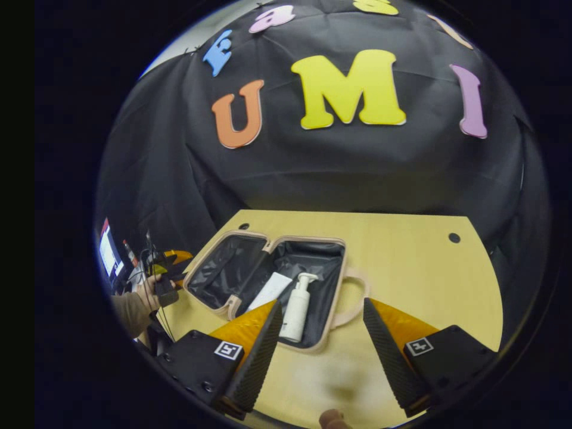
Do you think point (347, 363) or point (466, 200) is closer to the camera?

point (347, 363)

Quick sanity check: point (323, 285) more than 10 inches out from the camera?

yes

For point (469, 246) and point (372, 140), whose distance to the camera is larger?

point (372, 140)

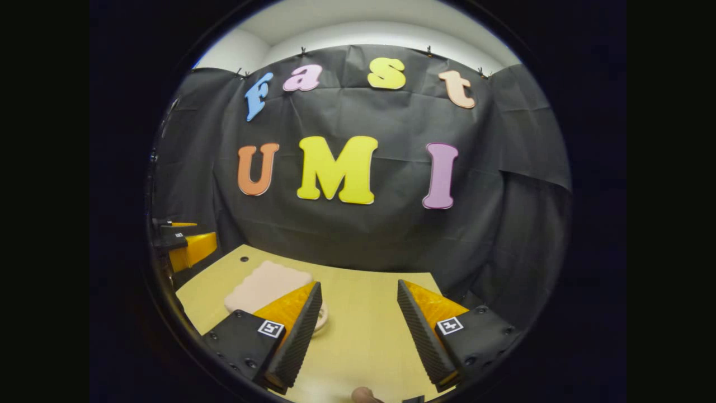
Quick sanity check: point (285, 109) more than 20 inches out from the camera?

yes

